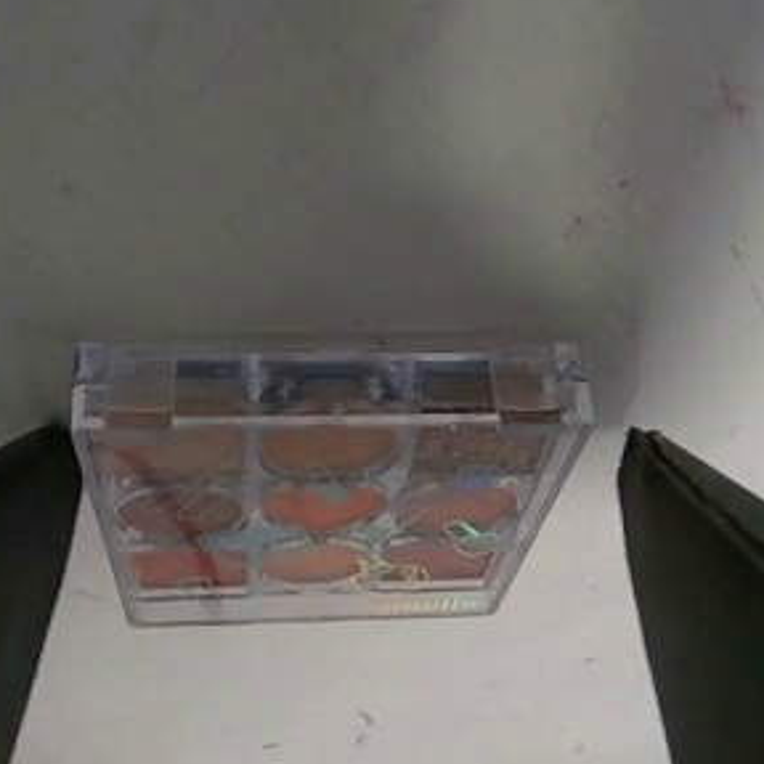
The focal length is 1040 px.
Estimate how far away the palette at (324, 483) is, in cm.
14.5
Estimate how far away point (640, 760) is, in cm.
36.1
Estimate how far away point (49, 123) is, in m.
0.097
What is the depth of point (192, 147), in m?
0.101
